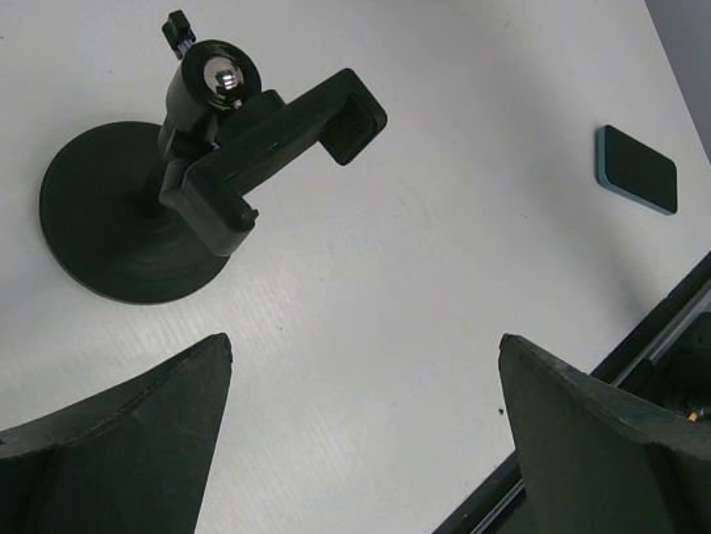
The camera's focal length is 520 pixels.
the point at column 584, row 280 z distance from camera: 511 mm.
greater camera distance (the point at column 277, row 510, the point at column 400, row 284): The point at column 400, row 284.
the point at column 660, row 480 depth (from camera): 64 mm.
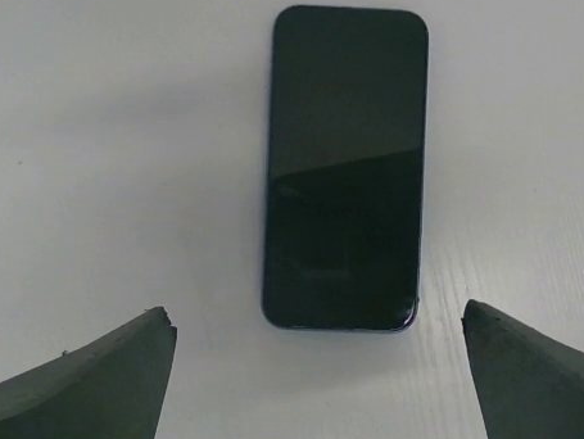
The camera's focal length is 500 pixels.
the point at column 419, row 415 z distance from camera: 228 mm.
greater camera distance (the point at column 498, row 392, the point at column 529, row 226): The point at column 529, row 226.
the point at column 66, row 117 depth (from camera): 244 mm.
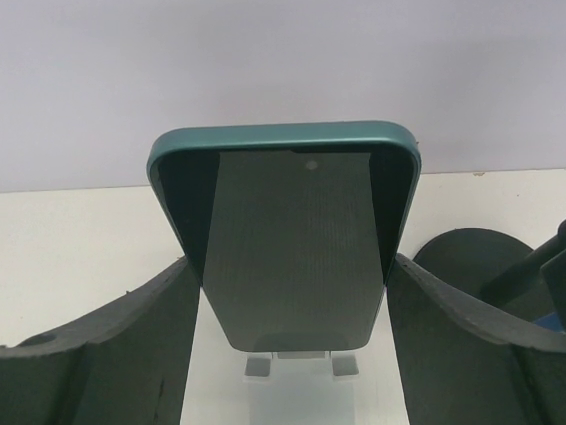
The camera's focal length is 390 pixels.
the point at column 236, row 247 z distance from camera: 117 mm.
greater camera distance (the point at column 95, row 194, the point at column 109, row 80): The point at column 95, row 194.
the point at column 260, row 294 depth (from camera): 143 mm.
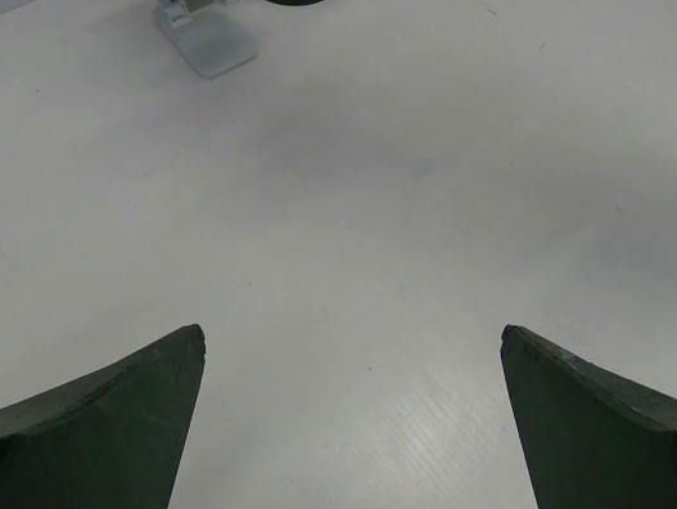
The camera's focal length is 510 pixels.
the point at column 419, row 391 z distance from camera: 359 mm.
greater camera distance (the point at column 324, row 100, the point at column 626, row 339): The point at column 324, row 100.
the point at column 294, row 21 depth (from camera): 530 mm.
